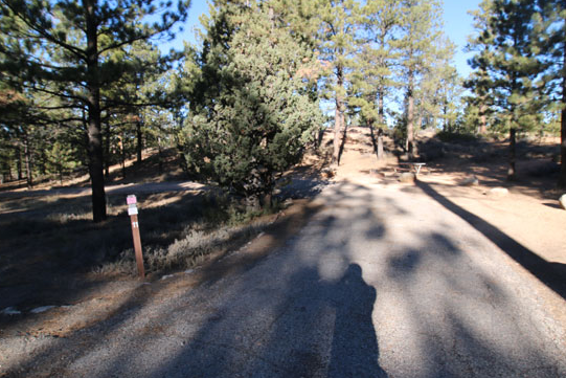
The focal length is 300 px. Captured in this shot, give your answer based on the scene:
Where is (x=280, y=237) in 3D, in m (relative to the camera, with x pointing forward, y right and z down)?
(7.24, -0.05, 1.15)

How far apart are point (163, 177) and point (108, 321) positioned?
2663 cm

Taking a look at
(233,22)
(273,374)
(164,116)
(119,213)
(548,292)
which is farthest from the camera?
(164,116)

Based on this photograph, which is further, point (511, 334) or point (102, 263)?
point (102, 263)

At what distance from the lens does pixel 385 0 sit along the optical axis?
69.0ft

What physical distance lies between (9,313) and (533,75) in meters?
19.0

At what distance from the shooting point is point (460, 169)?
71.8ft

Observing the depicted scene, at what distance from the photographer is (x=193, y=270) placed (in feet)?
18.5

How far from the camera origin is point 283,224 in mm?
8455

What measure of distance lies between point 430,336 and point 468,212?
23.8 ft

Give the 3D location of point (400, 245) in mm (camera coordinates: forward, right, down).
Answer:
(6172, 2392, 1153)

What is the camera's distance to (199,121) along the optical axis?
8518 mm

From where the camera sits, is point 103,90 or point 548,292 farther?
point 103,90

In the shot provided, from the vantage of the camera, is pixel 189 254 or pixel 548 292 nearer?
pixel 548 292

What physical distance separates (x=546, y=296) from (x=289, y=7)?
12526 mm

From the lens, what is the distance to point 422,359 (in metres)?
2.88

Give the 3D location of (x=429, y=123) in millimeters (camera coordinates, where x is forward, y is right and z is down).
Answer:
(51635, 25043, -11260)

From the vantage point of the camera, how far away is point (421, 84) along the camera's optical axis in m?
22.4

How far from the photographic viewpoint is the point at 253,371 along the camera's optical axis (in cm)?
273

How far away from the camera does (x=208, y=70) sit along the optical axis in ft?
29.3

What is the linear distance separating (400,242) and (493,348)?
3359 mm

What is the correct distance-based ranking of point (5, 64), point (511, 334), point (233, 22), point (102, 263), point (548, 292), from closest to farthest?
point (511, 334)
point (548, 292)
point (102, 263)
point (5, 64)
point (233, 22)

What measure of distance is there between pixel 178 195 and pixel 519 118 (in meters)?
17.9
